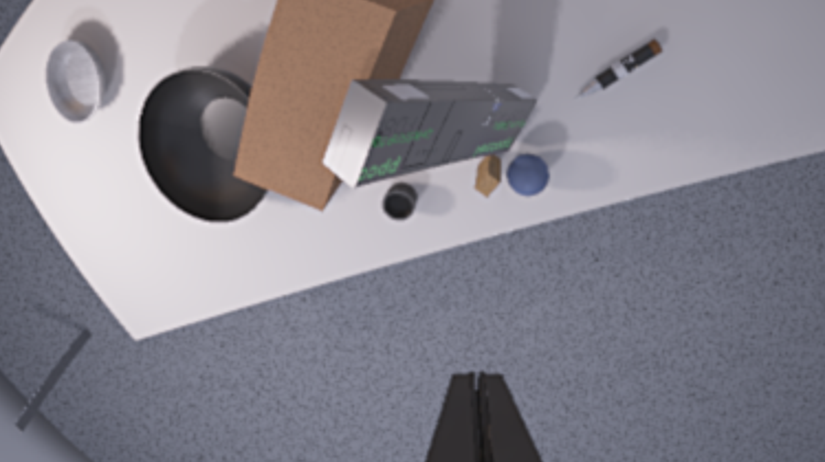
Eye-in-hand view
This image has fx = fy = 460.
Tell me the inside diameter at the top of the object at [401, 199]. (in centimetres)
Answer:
2.9 cm
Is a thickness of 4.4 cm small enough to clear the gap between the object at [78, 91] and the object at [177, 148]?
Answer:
yes
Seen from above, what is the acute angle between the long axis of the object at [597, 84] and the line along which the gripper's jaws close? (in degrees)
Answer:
42 deg
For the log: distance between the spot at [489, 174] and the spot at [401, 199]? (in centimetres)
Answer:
11.2 cm
